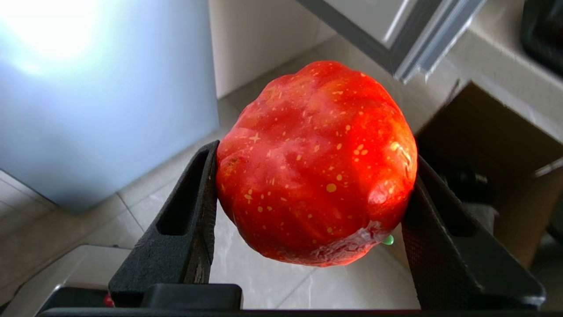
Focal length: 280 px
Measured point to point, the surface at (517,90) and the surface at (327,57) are 120.5 cm apart.
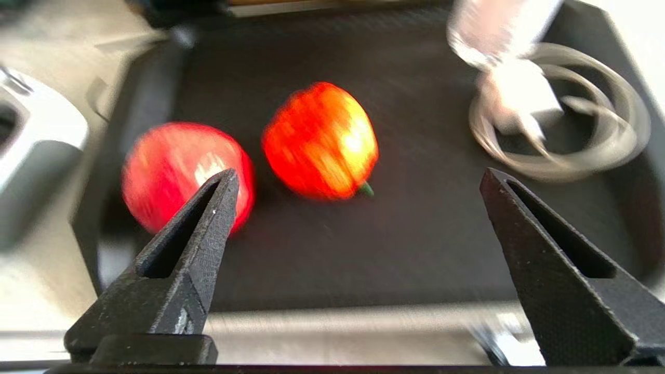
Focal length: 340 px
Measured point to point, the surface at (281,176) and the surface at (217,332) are 11.8 cm apart.
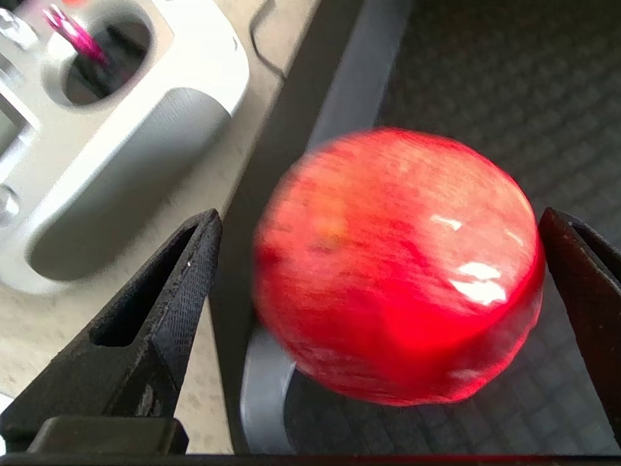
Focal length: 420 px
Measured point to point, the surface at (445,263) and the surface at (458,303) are 0.9 cm apart.
